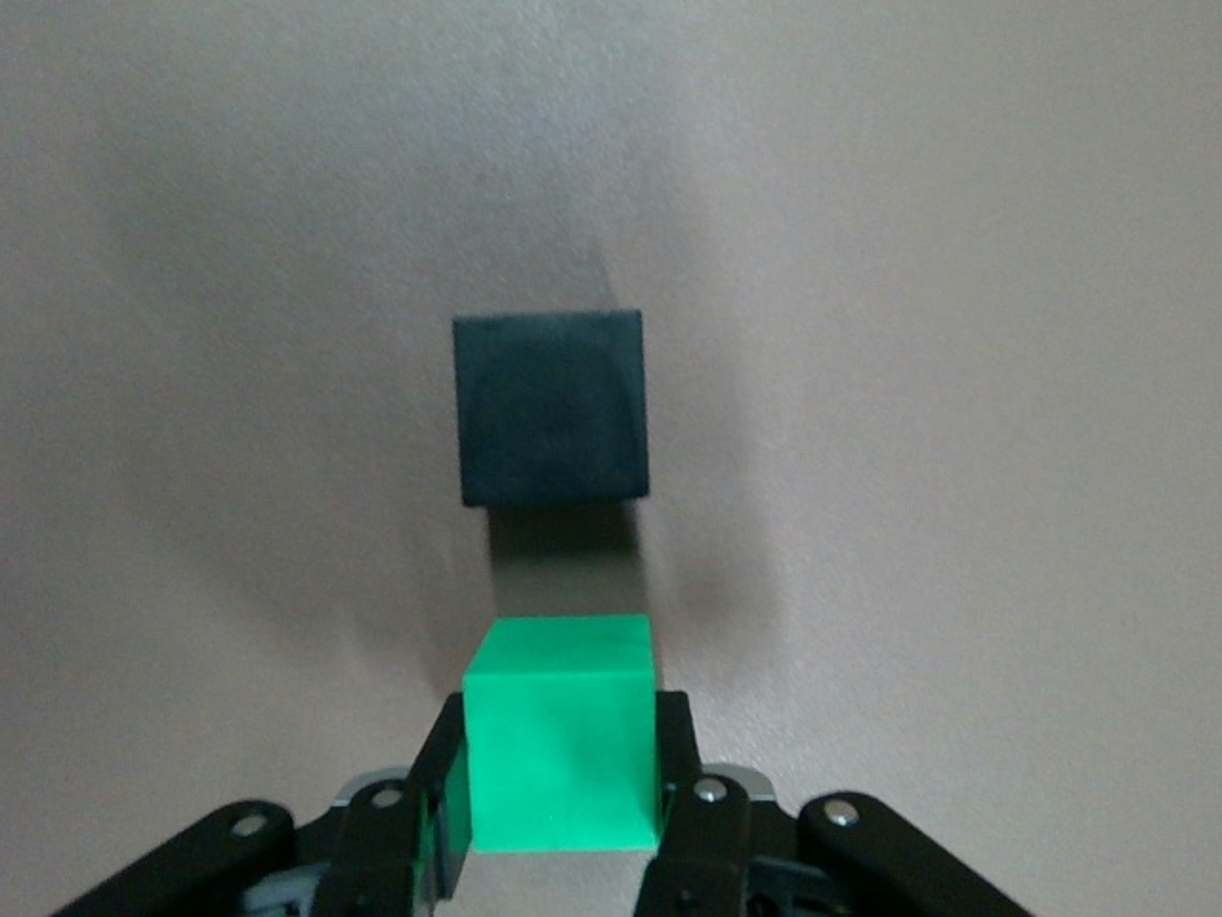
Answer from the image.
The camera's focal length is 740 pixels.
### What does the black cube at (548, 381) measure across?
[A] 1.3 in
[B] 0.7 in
[A]

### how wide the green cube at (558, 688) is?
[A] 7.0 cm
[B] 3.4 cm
[B]

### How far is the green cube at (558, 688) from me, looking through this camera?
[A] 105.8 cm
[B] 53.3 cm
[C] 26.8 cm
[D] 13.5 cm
[D]

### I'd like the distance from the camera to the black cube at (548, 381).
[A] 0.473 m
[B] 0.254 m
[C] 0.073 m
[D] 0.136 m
[D]

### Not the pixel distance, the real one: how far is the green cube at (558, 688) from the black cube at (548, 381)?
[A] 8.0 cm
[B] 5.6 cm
[B]

